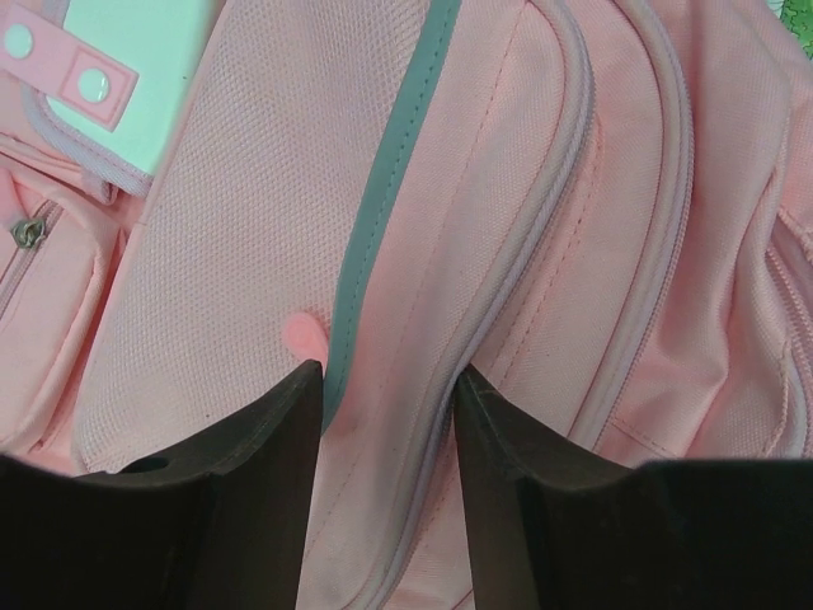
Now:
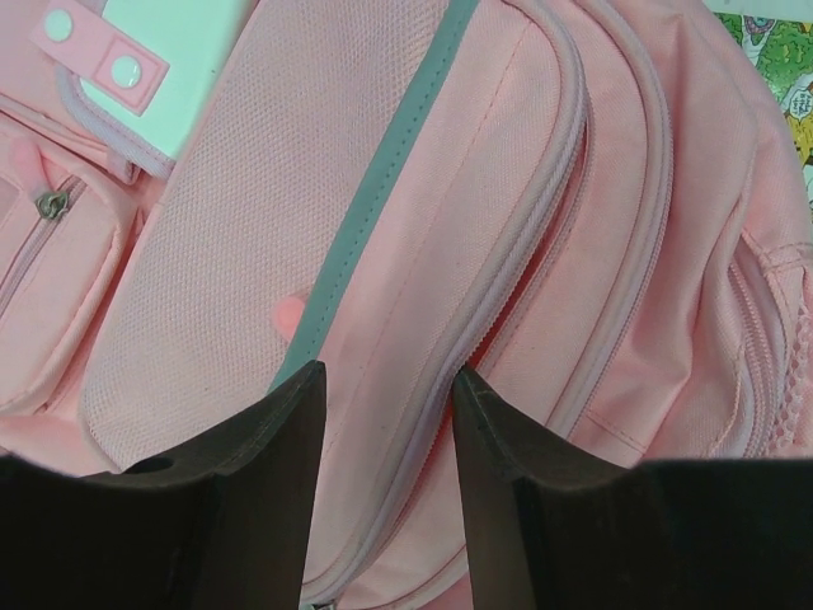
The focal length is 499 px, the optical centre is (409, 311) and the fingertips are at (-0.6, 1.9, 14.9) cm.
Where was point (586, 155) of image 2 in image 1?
[595, 138]
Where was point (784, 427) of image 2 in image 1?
out of view
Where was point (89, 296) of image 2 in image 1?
[74, 327]
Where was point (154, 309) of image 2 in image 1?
[146, 334]
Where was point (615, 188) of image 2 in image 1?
[630, 169]
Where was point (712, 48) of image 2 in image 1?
[732, 5]
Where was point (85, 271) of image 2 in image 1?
[68, 300]
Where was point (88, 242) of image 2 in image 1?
[68, 269]
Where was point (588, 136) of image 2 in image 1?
[596, 117]
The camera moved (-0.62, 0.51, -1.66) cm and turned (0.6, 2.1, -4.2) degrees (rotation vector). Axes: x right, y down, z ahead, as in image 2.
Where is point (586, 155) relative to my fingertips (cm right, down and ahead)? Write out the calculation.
Match in image 1: (595, 138)
Lens distortion: small
Without the rotation = (595, 138) rotated by (-0.6, -2.1, 4.2) degrees = (586, 159)
Shift in y = 159 - 155 = 4 px, too small to triangulate
Depth by eye ≈ 15.1 cm
Right of the camera = (x - centre x) * depth / focal length = (586 - 409) * 15.1 / 499 = 5.4 cm
Down from the camera = (y - centre y) * depth / focal length = (155 - 311) * 15.1 / 499 = -4.7 cm
From the fingertips = (right, down, depth) - fingertips = (5.4, -4.7, 15.1) - (-0.6, 1.9, 14.9) = (6.0, -6.6, 0.2) cm
Would the fingertips close on that exact spot? no
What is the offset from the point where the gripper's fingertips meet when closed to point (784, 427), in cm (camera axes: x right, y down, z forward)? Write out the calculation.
Match in image 1: out of view, so can't triangulate
Depth by eye ≈ 15.2 cm
Right of the camera ≈ 11.6 cm
Down from the camera ≈ 3.6 cm
From the fingertips = (right, down, depth) - fingertips = (11.6, 3.6, 15.2) - (-0.6, 1.9, 14.9) = (12.2, 1.7, 0.3) cm
Would the fingertips close on that exact spot? no
